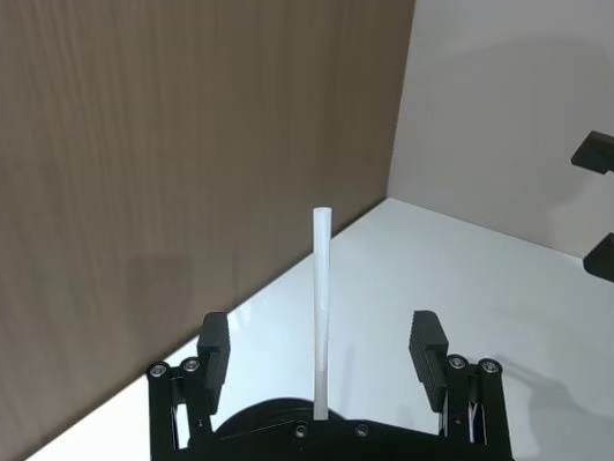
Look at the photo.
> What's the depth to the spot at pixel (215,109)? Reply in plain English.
Depth: 35.7cm.
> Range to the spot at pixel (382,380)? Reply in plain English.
The depth is 40.1cm.
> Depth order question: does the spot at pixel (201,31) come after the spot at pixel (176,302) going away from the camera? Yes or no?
No.
